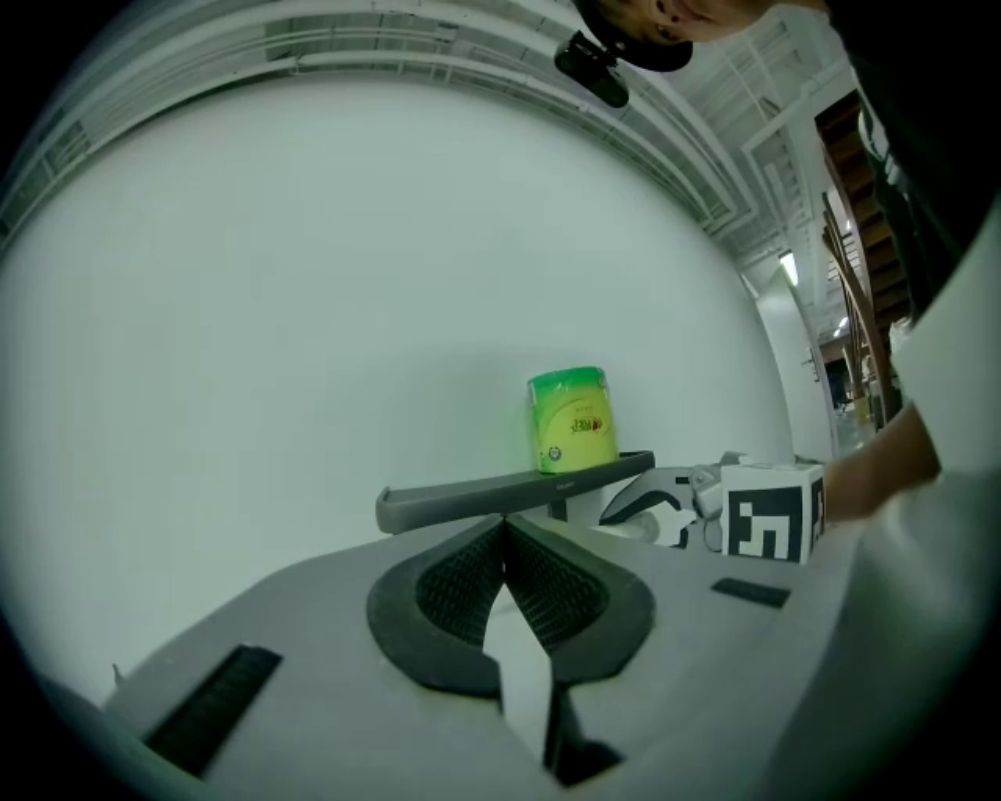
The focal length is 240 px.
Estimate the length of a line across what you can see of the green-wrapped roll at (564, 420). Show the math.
Physical size ≈ 8.8 cm
Opposite edges: (531, 426), (612, 413)
Apparent size = √((612 − 531)² + (426 − 413)²) = 82 px
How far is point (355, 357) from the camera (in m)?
0.229
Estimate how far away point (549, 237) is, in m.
0.396
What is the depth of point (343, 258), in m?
0.242
